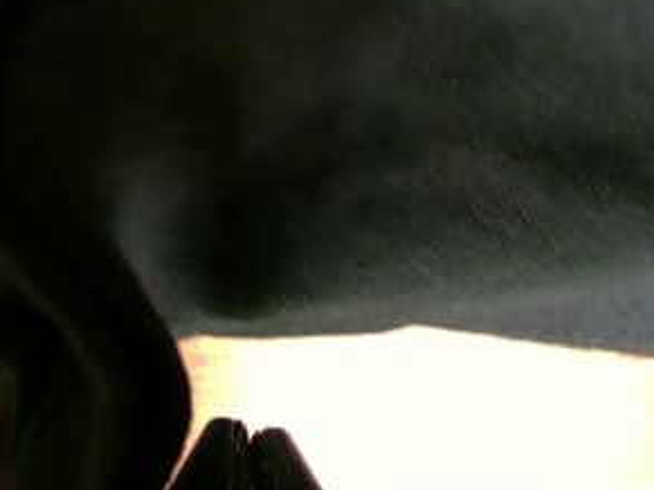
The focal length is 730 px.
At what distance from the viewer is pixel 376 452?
7.50 inches

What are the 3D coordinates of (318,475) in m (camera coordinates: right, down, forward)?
(-0.003, 0.063, 0.205)

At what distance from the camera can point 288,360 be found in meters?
0.153

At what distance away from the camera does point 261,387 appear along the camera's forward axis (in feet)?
0.536

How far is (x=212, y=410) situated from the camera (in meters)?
0.175

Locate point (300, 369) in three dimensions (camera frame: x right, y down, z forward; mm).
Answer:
(-6, 26, 155)

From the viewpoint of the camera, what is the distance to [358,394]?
6.48 inches

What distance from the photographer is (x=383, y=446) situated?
0.615 ft

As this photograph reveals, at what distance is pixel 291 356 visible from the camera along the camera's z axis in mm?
151

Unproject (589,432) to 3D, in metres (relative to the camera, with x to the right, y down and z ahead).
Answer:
(0.059, 0.042, 0.175)

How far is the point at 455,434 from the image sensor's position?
180 mm

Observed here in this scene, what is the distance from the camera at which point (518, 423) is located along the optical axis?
172 mm
